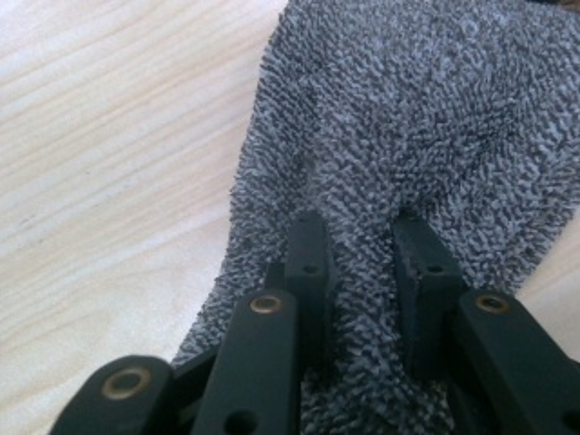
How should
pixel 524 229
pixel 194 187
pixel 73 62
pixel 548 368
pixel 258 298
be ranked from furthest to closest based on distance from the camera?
pixel 73 62 → pixel 194 187 → pixel 524 229 → pixel 258 298 → pixel 548 368

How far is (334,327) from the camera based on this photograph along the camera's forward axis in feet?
0.28

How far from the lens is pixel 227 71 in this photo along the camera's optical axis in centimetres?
15.8

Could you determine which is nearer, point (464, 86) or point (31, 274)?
point (464, 86)

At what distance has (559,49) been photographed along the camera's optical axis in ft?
0.32

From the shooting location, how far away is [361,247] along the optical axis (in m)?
0.10

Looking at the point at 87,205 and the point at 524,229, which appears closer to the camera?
the point at 524,229

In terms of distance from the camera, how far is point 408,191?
0.330ft

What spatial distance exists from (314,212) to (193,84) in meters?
0.09

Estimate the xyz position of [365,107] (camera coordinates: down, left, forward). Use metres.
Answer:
(-0.030, -0.021, 0.108)

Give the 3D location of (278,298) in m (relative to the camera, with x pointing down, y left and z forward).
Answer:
(0.015, 0.002, 0.072)

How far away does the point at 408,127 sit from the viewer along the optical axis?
0.334ft

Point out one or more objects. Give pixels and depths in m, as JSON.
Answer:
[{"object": "grey cloth", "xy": [441, 127], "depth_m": 0.101}]

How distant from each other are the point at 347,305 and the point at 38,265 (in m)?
0.12

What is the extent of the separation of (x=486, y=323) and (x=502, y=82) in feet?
0.23

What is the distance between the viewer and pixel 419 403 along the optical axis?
3.22 inches

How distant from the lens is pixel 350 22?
0.12m

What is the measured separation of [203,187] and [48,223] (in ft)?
0.20
